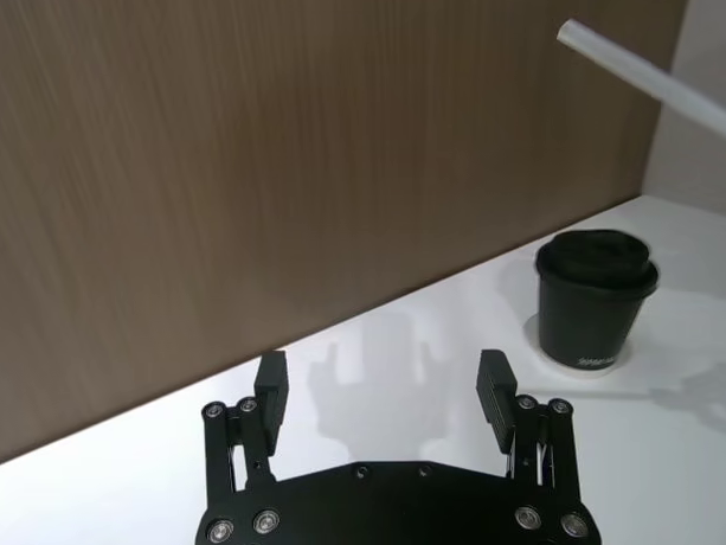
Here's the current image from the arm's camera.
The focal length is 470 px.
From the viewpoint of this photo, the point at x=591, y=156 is 61.9 centimetres away.
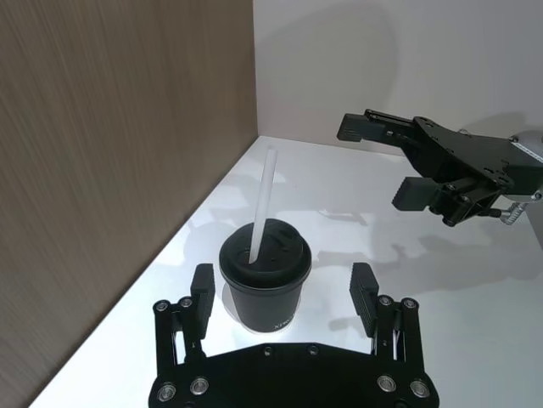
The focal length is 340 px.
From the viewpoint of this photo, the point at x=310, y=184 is 60.0 centimetres away.
